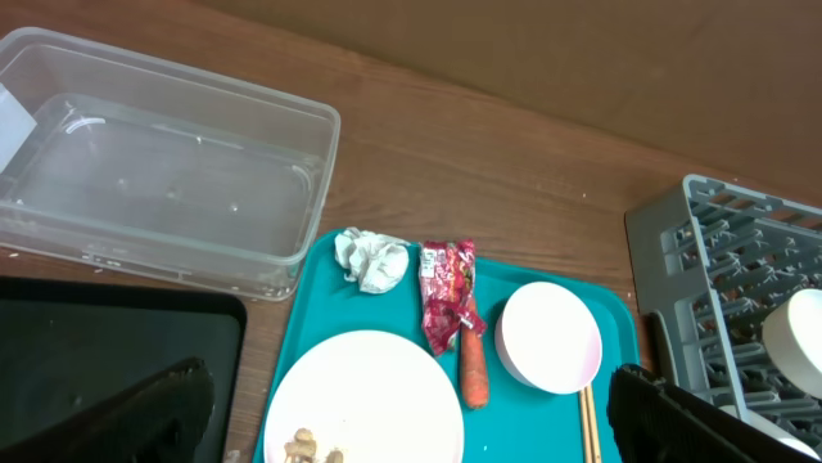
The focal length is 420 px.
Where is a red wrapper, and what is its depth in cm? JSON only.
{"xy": [446, 257], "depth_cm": 47.7}
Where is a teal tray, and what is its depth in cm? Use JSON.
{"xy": [527, 428], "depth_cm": 44.5}
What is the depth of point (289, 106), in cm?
43.8
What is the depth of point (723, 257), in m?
0.588
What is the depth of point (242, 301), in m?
0.429
